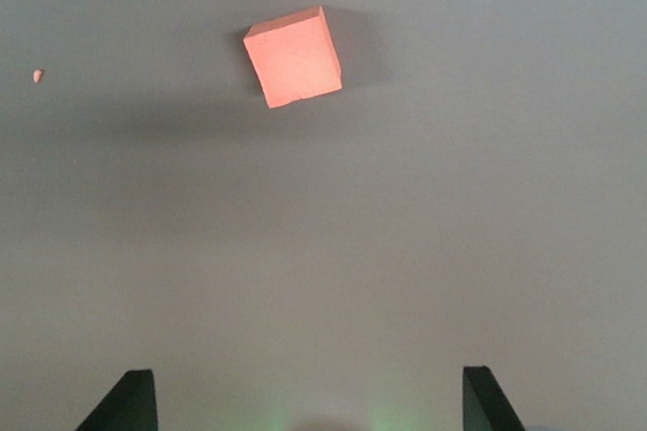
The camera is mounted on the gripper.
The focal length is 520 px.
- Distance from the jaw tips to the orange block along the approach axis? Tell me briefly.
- The orange block: 25.9 centimetres.
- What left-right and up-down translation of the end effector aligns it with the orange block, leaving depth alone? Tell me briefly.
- 2.8 centimetres left and 13.4 centimetres up in the gripper frame.
